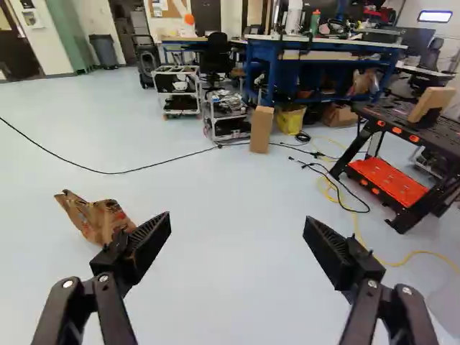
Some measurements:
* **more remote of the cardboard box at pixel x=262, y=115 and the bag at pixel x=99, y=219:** The cardboard box
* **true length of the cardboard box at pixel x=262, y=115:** 0.48 m
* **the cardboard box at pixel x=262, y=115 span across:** 0.21 m
